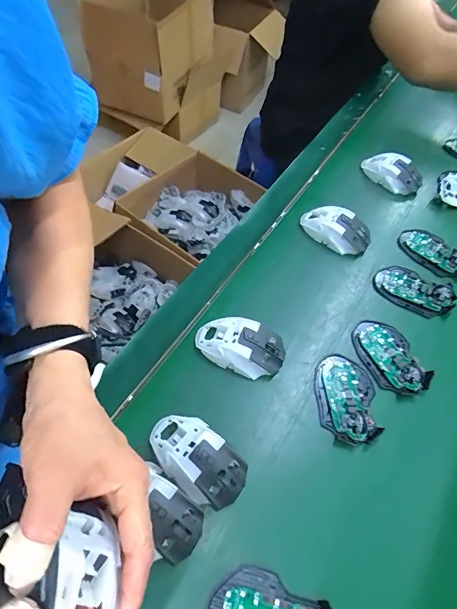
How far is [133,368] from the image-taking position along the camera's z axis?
1.692 ft

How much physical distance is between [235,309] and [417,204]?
1.361ft

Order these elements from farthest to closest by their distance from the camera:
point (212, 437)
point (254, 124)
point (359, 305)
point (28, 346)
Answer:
point (254, 124) → point (359, 305) → point (212, 437) → point (28, 346)

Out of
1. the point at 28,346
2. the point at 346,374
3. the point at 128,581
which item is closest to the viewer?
the point at 128,581

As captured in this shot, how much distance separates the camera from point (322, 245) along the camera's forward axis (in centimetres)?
64.6

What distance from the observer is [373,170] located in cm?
74.4

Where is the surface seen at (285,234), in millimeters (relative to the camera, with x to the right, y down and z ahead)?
(95, -117, 668)

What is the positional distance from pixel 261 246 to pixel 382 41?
0.747m

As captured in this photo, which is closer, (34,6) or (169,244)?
(34,6)

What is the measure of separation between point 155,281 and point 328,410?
2.386 feet

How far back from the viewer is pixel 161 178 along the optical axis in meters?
1.553

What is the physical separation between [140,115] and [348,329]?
1.546 meters

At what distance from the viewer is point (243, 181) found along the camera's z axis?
1264 millimetres

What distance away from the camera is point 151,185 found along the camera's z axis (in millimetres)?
1553

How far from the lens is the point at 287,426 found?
0.474 metres

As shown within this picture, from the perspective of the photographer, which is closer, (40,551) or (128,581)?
(40,551)

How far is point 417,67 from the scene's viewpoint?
96.6cm

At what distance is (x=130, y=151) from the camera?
1.780 metres

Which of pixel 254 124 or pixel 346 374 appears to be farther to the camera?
pixel 254 124

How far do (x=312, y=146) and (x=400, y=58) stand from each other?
43.9 cm

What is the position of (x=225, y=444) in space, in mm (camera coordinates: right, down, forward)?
(-3, 150, 424)

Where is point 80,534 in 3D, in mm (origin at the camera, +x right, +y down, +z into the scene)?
(-81, 126, 218)

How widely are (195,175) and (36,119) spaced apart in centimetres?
123.7
